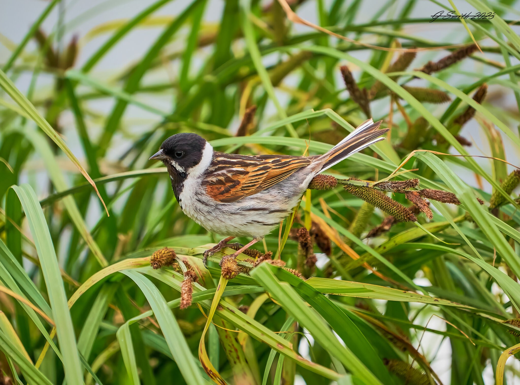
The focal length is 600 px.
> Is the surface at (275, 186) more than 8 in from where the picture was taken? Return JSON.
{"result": true}
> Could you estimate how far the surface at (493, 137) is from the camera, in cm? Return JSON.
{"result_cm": 36.9}
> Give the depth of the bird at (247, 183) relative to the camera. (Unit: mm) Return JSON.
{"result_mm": 346}
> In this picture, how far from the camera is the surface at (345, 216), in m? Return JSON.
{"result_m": 0.403}
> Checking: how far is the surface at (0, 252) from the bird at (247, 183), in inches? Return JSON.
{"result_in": 5.3}
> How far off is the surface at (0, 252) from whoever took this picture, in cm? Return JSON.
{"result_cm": 28.7}
